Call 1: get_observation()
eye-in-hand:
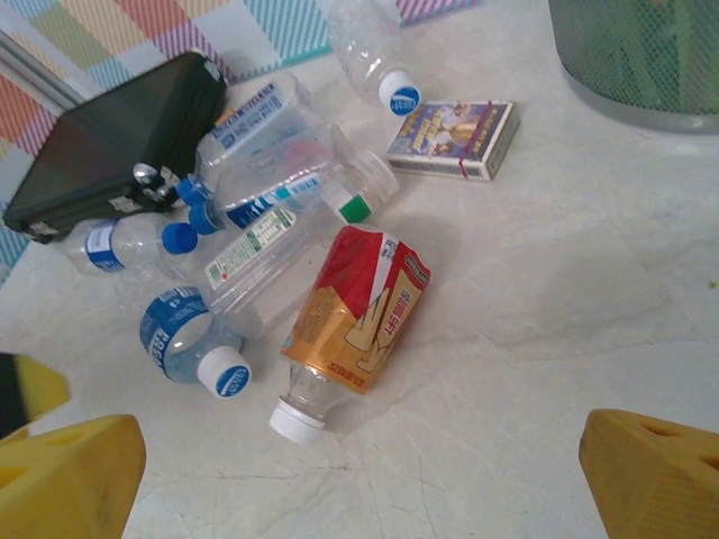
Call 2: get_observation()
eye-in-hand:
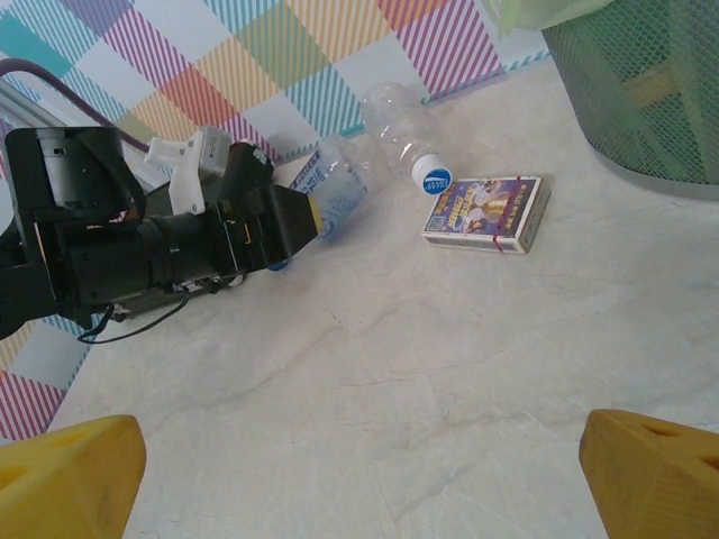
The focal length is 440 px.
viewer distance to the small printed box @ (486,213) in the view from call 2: 34 cm
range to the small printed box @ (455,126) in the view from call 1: 33 cm
